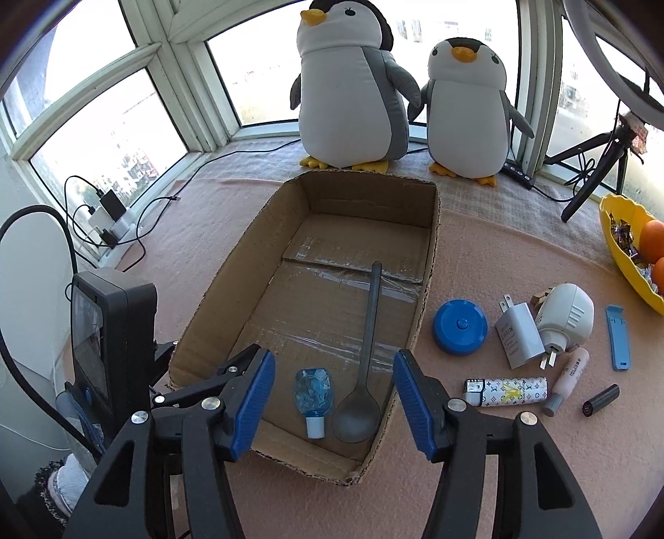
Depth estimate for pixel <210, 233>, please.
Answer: 35.5 centimeters
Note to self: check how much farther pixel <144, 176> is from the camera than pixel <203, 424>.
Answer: 40.5 centimeters
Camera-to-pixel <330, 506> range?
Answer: 14.8 centimeters
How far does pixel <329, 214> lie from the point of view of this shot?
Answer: 31.2 centimeters
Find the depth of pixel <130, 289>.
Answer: 8.5 centimeters
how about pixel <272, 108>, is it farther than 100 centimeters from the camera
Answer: No
